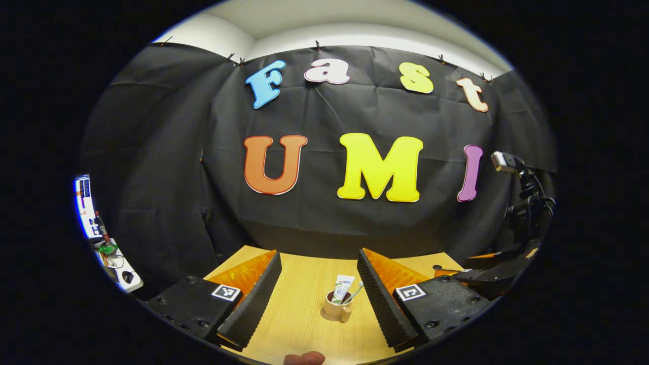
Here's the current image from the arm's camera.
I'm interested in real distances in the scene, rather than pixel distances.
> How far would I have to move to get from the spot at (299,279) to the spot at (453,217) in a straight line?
About 76.3 centimeters.
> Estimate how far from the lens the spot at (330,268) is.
It's roughly 60.7 centimeters from the lens.
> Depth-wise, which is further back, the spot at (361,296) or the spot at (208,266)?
The more distant is the spot at (208,266).
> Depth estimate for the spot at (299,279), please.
It's 52.1 centimeters away.
